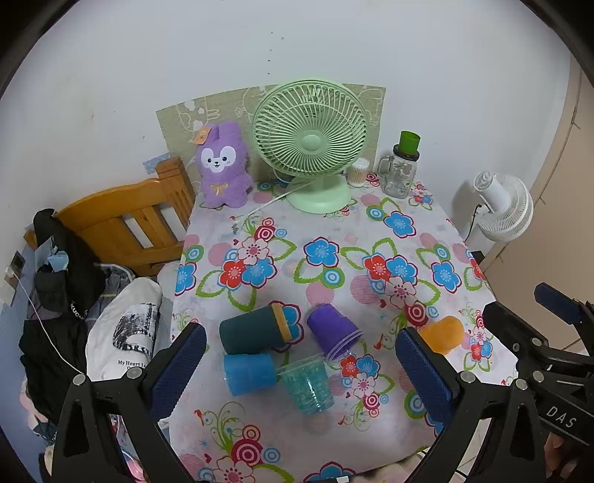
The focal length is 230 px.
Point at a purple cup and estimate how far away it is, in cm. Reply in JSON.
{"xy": [332, 334], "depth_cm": 32.3}
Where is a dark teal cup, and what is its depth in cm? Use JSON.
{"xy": [251, 333], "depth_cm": 33.9}
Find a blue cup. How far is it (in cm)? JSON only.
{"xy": [250, 373], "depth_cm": 29.4}
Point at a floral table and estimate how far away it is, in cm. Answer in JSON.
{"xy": [427, 230], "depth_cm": 52.7}
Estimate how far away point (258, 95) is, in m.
0.453
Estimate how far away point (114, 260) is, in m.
0.733
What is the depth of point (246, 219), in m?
0.565
